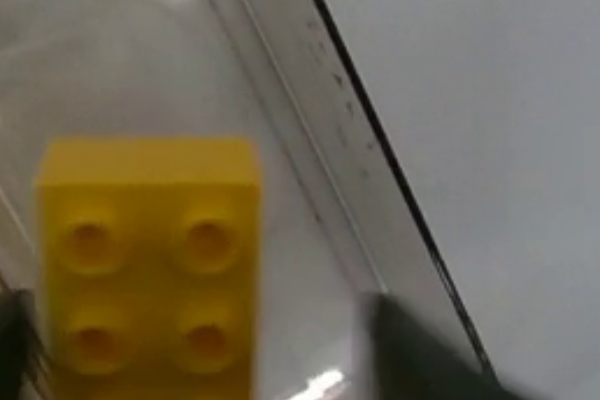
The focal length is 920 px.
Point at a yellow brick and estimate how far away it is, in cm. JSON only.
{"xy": [147, 222], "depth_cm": 11.8}
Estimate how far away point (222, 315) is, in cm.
12.4
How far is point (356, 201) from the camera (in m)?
0.237
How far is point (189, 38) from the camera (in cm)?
22.2
